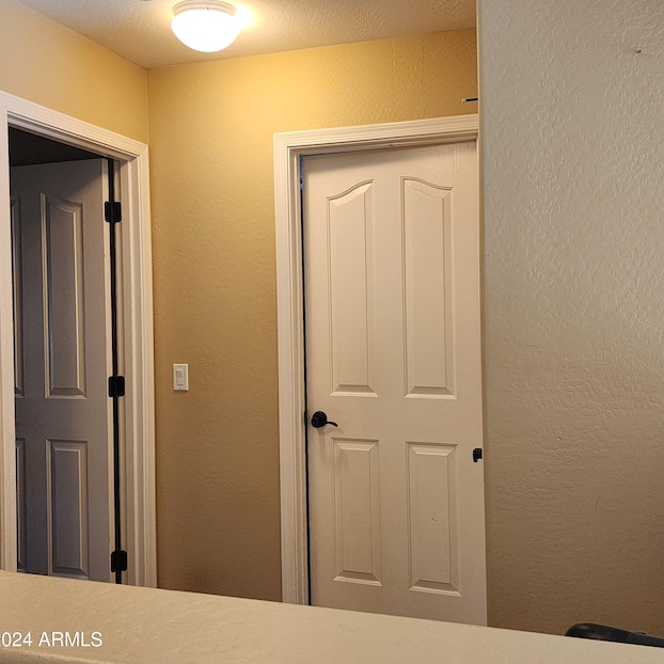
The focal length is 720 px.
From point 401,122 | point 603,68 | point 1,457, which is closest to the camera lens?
point 603,68

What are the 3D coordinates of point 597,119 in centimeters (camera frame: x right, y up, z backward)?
(64, 51, -175)

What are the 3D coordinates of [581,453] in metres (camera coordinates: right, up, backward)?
(0.62, -0.30, -1.79)

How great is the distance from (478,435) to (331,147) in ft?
4.21

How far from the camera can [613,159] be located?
174cm

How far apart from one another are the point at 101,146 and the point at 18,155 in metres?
0.68

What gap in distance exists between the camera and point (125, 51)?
294cm

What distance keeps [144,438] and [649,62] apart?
237cm

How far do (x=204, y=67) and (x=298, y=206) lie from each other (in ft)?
2.38

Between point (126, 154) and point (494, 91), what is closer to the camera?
point (494, 91)

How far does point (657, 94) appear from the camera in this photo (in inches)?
67.6

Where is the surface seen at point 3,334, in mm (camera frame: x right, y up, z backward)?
(-1082, -9, -2387)

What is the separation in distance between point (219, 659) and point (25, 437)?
3081 mm

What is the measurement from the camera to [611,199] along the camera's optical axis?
1746 mm

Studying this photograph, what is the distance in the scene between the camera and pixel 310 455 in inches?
120

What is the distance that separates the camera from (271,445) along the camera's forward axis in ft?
9.87

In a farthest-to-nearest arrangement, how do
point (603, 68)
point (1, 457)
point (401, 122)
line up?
point (401, 122)
point (1, 457)
point (603, 68)

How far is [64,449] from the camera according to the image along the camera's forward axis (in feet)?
10.6

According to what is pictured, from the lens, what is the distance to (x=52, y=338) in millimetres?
3250

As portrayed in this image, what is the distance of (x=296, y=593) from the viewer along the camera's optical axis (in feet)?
9.77

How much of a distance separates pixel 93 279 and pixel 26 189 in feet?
1.90

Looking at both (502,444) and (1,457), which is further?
(1,457)

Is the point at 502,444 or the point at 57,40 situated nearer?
the point at 502,444
